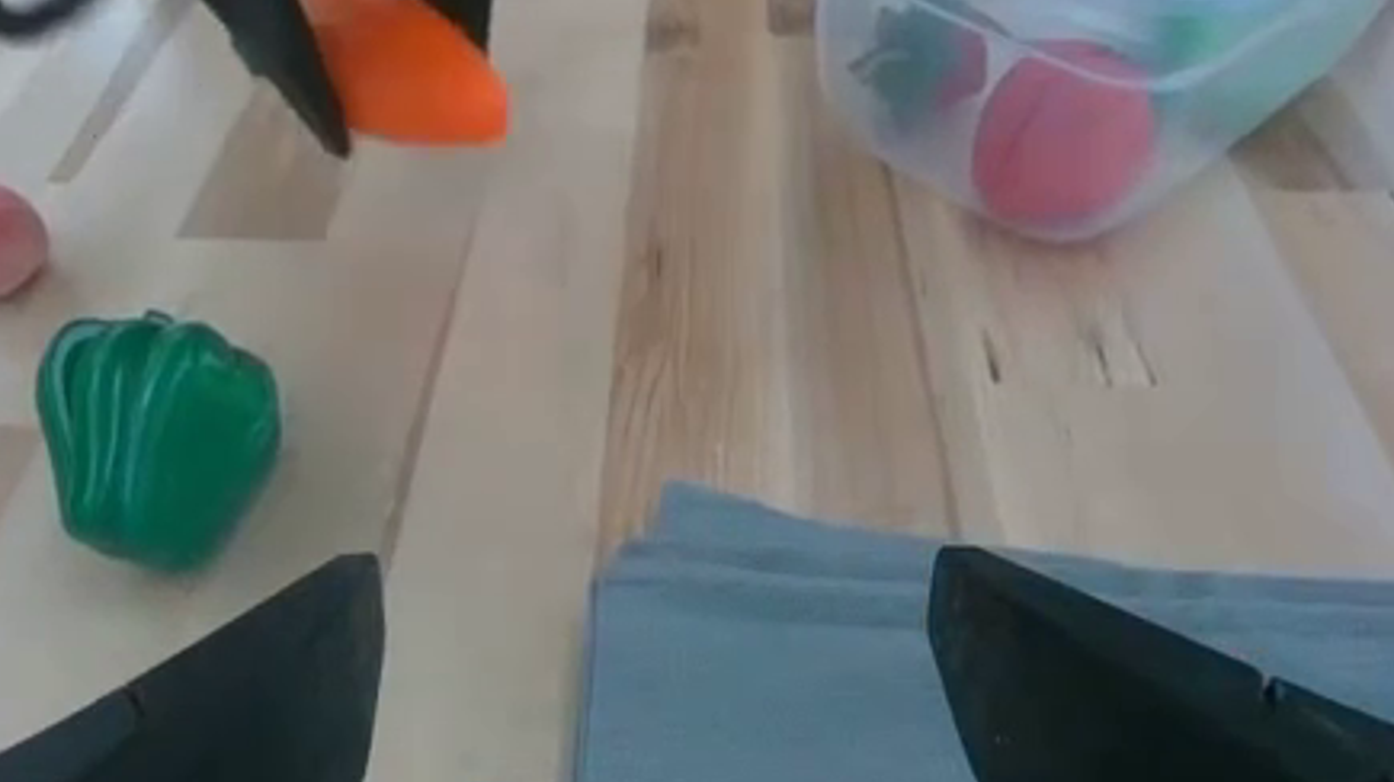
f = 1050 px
<question>Any idea how wide the green toy pepper seen at column 155, row 399 is?</question>
<answer>About 5.0 cm, judging by the image.</answer>
<question>Estimate the distance from the camera to the green toy pepper seen at column 155, row 399.</question>
<answer>Approximately 21.4 cm.</answer>
